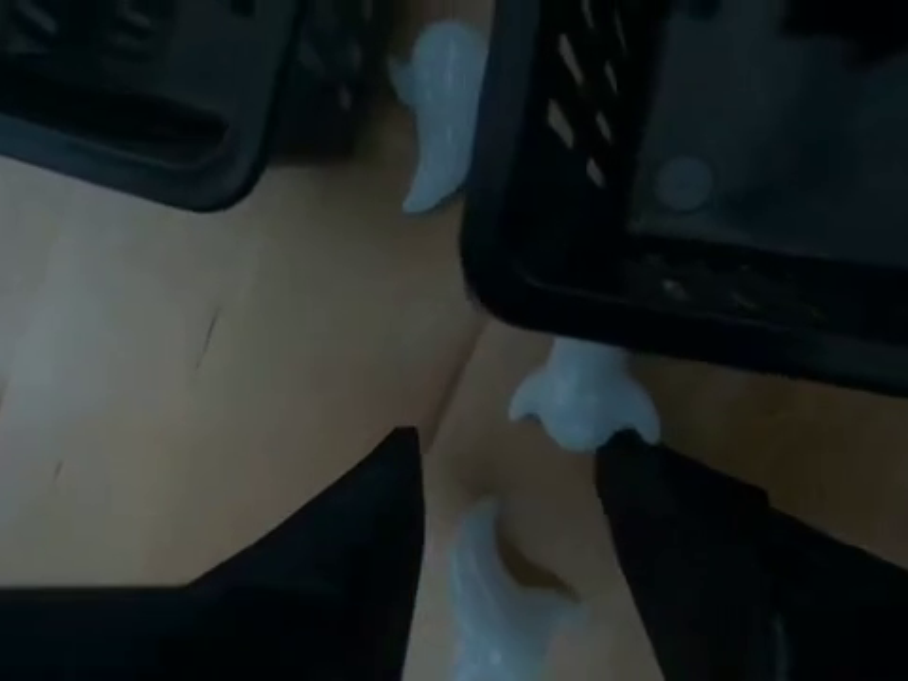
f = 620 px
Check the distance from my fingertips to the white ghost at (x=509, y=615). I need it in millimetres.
31 mm
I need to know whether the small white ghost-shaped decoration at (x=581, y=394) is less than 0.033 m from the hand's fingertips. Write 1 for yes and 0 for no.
1
